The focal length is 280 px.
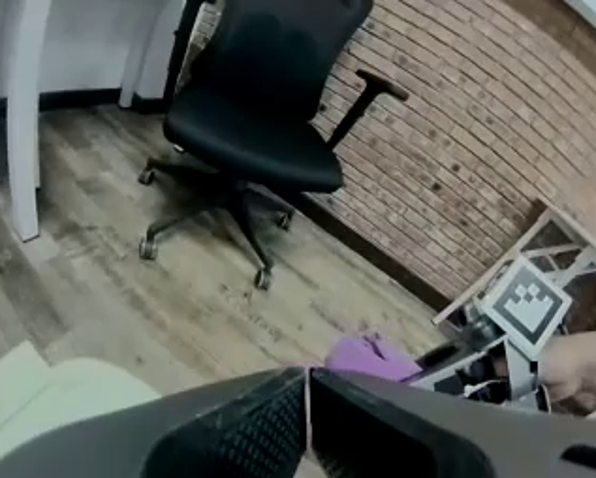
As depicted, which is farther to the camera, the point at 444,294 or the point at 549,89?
the point at 444,294

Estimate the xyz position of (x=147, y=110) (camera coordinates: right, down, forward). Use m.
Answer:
(-0.847, -0.718, 1.419)

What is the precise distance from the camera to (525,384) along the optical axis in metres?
0.187

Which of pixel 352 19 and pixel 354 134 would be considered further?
pixel 354 134

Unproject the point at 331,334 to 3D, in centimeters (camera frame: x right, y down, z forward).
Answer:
(11.3, 32.2, 93.9)

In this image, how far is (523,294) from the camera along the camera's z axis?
0.206 meters

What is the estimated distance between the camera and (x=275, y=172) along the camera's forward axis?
27.09 inches

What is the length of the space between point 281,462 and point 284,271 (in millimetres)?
974

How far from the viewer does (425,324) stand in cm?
121.2

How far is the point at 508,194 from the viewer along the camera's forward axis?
1017mm

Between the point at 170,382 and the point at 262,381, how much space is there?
2.099ft

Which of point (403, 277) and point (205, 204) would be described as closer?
point (205, 204)

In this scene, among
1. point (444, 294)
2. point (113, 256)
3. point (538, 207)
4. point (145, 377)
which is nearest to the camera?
point (145, 377)

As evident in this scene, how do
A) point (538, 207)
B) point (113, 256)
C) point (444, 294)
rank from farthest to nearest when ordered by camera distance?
point (444, 294), point (538, 207), point (113, 256)

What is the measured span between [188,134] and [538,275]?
65.6cm

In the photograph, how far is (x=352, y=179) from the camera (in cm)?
127.6

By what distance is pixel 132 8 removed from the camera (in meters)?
1.019

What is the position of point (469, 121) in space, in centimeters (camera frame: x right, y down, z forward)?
(67.9, -46.5, 98.3)

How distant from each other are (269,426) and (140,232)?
36.68 inches

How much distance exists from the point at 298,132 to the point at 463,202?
0.760 meters

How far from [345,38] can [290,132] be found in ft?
1.447

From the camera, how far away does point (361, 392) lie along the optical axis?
3.28 inches

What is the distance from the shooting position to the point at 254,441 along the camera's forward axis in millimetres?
74
